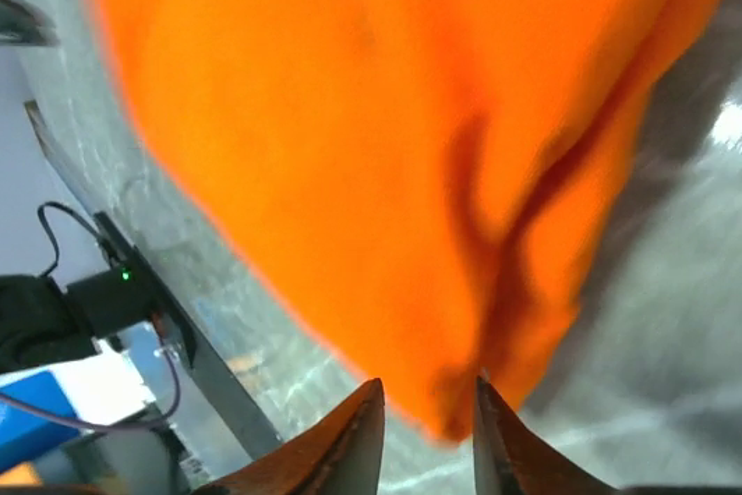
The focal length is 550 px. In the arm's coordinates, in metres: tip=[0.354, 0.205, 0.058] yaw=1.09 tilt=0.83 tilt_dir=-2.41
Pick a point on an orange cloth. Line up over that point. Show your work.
Orange cloth: pixel (409, 156)
Going straight down, the gripper lands at: (450, 377)
Gap right in the image ≈ -0.013 m
Gap up in the image ≈ 0.060 m
Image right, in the arm's axes = (cos(yaw), sin(yaw)) = (cos(1.09), sin(1.09)) = (0.462, 0.887)
Image up, in the arm's axes = (-sin(yaw), cos(yaw)) = (-0.887, 0.462)
Move = gap right × image right + gap up × image up = -0.013 × (0.462, 0.887) + 0.060 × (-0.887, 0.462) = (-0.059, 0.016) m
Target = tip + move = (0.354, 0.205) + (-0.059, 0.016) = (0.295, 0.221) m
Distance to move = √((-0.059)² + 0.016²) = 0.061 m
Lined up already (within 0.02 m)? 0.061 ≥ 0.02, so no
